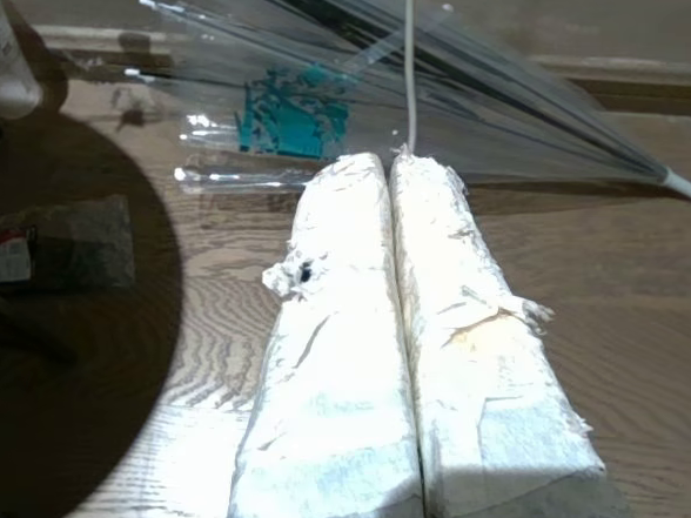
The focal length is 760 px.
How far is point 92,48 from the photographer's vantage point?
0.866 m

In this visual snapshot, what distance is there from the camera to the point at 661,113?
90.8 cm

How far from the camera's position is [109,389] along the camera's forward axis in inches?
29.80

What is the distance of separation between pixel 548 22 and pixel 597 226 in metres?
0.231

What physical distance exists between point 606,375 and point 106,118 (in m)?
0.634

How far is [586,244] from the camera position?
843 mm

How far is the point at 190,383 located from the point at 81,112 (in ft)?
1.203

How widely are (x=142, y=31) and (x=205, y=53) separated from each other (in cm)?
19.1

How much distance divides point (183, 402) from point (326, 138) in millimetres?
297

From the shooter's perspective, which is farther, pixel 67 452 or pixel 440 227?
pixel 67 452

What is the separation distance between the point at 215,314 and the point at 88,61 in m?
0.352

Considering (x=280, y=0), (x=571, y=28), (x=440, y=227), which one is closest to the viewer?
(x=440, y=227)

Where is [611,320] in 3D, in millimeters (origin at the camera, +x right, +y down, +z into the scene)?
(281, 64, 813)

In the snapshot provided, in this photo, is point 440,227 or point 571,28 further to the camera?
point 571,28

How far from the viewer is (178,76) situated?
2.358 ft

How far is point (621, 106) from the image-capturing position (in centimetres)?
90.1

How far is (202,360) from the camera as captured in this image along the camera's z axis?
2.540 ft

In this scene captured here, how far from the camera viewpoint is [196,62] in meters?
0.702

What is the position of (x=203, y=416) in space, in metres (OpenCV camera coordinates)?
(-0.141, 0.155, 0.750)

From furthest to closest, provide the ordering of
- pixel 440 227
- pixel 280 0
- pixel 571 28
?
pixel 571 28 → pixel 280 0 → pixel 440 227

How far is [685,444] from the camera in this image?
76.6 centimetres

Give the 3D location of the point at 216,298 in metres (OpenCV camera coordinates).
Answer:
(-0.138, 0.042, 0.802)
